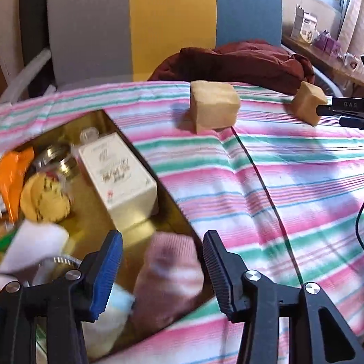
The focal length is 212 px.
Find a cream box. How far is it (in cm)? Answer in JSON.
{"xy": [121, 175], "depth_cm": 20.3}
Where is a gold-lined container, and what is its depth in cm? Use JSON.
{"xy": [133, 244], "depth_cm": 21.5}
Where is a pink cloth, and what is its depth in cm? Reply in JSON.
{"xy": [170, 275], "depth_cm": 15.0}
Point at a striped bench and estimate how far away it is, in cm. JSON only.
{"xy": [287, 186], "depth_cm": 26.1}
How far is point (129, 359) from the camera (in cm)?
14.1
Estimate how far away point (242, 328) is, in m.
0.153
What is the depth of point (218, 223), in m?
0.229
